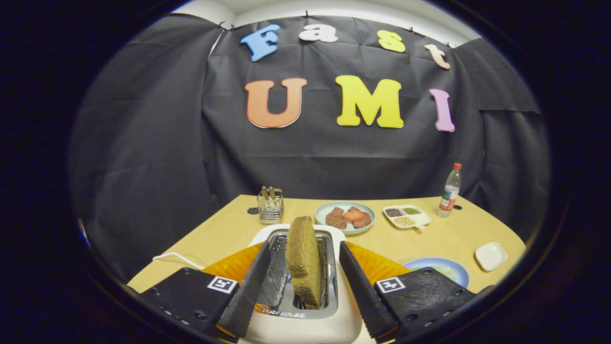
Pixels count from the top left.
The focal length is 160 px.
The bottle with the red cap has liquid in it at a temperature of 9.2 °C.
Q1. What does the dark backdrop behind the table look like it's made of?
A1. It looks like it's made of black fabric.

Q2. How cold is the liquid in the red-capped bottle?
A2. The liquid in the bottle is at 9.2 °C.

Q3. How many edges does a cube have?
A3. A cube has 12 edges.

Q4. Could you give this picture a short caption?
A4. Robot gripper making toast under colourful letters

Q5. Say the depth of the divided dish near 406,216.
A5. approx. 46.6 centimeters

Q6. I'd like to know the distance between the utensil holder near 270,205 and the divided dish near 406,216.
A6. approx. 46.3 centimeters

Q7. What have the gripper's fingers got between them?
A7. A slice of bread

